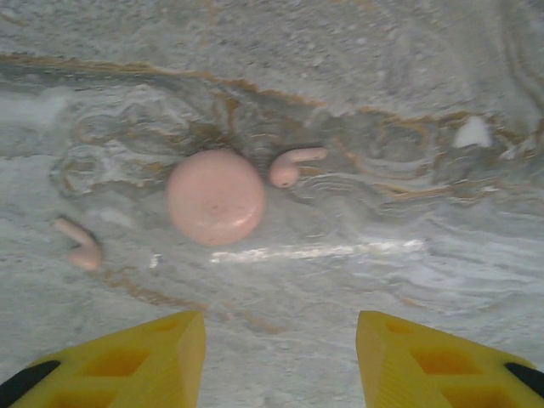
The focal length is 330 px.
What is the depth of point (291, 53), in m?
0.16
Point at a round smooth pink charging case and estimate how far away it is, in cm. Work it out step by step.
Pixel: (216, 189)
Endpoints: (167, 197), (264, 197)
Size in pixels = 264 − 167 = 97 px
Real size ≈ 4.8 cm
Distance from the camera = focal length × real size ÷ size in pixels = 330 × 4.8 ÷ 97 = 16.3 cm
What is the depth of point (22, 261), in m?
0.18
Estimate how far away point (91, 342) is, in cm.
7.1
